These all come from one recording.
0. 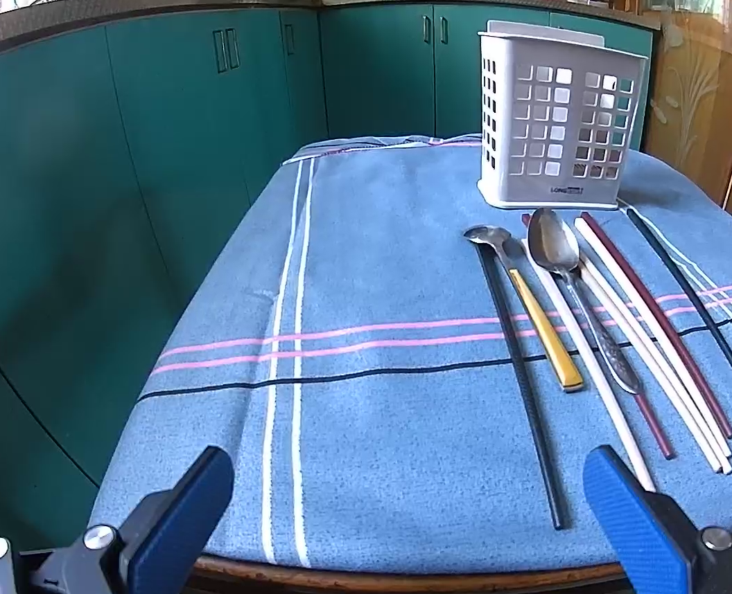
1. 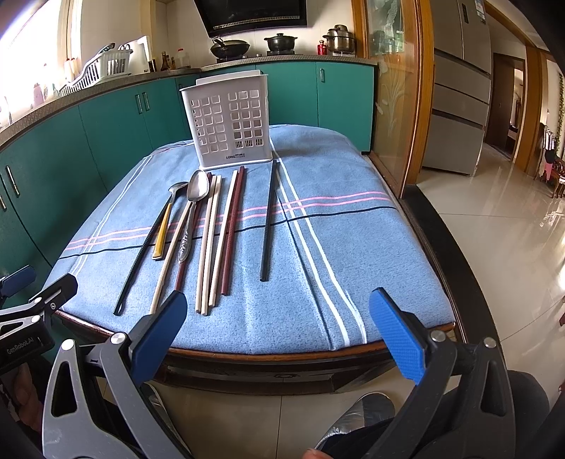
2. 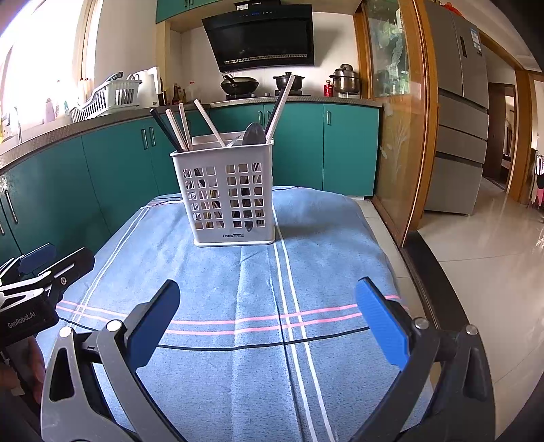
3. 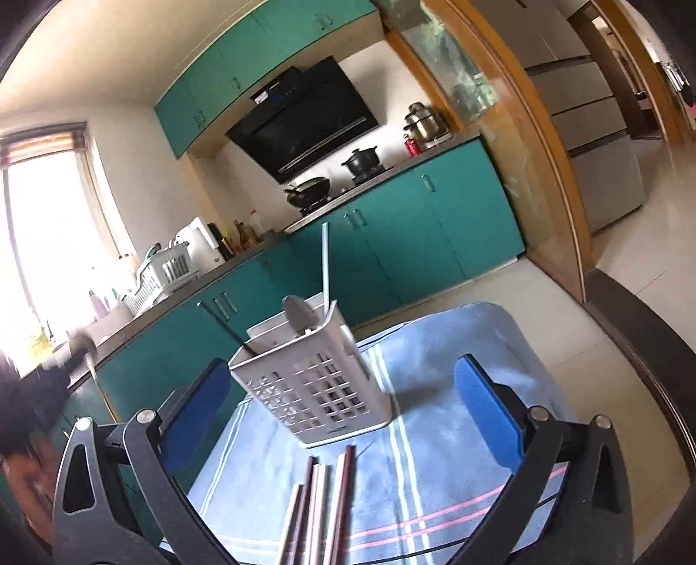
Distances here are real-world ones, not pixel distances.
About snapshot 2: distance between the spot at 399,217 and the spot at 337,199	86.7 cm.
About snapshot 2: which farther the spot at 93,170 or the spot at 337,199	The spot at 93,170.
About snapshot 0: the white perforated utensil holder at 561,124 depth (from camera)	31.3 cm.
